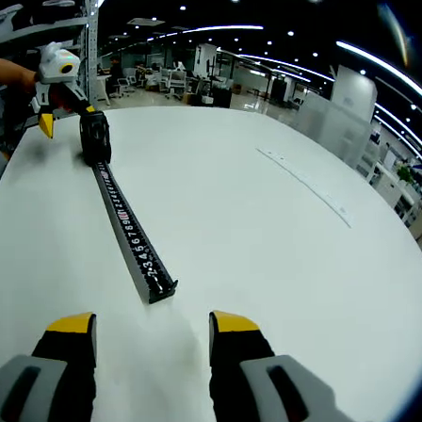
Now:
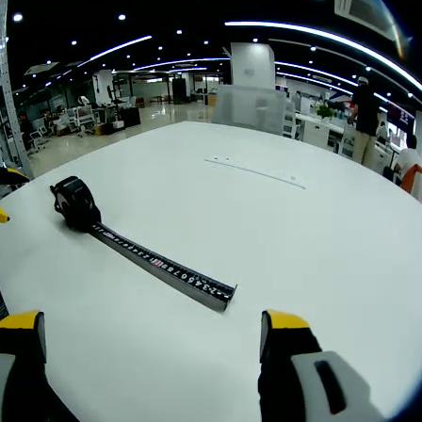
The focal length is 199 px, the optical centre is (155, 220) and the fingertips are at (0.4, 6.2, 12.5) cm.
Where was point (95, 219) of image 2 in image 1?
[104, 158]
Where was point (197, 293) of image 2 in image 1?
[134, 267]
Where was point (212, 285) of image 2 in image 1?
[155, 267]
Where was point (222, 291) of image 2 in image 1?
[160, 279]
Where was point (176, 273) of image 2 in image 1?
[130, 234]
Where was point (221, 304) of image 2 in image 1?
[148, 295]
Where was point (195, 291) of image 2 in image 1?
[133, 263]
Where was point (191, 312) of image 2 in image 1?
[118, 283]
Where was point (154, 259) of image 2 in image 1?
[123, 211]
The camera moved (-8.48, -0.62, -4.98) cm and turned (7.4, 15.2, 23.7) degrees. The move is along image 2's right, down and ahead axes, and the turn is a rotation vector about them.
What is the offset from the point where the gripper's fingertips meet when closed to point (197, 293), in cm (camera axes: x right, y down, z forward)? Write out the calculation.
Same point in image 1: (134, 267)
Lens distortion: small
Corrected for the turn = (134, 267) rotated by (-7.4, -15.2, -23.7) degrees = (106, 314)
Shift in x = 106 - 197 = -91 px
Pixels from centre = 106 - 155 = -49 px
Depth = (focal length * move right - pixels from centre * move ahead) / shift = (199 * (-8.48) - (-49) * (-4.98)) / (-91) = (-1687.52 - 244.02) / (-91) = -1931.54 / (-91) = 21.2 cm
Right of the camera ~ 4.7 cm
Down from the camera ~ 8.3 cm
From the fingertips = (right, down, depth) - fingertips = (4.7, 8.3, 21.2) - (0.4, 6.2, 12.5) = (4.3, 2.1, 8.7) cm
Would the fingertips close on that exact spot? no
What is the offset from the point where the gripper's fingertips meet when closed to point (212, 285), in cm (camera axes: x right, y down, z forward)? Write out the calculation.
Same point in image 1: (155, 267)
Lens distortion: small
Corrected for the turn = (155, 267) rotated by (-7.4, -15.2, -23.7) degrees = (127, 303)
Shift in x = 127 - 212 = -85 px
Pixels from centre = 127 - 155 = -28 px
Depth = (focal length * move right - pixels from centre * move ahead) / shift = (199 * (-8.48) - (-28) * (-4.98)) / (-85) = (-1687.52 - 139.44) / (-85) = -1826.96 / (-85) = 21.5 cm
Right of the camera ~ 6.6 cm
Down from the camera ~ 7.6 cm
From the fingertips = (right, down, depth) - fingertips = (6.6, 7.6, 21.5) - (0.4, 6.2, 12.5) = (6.2, 1.4, 9.0) cm
Would the fingertips close on that exact spot? no
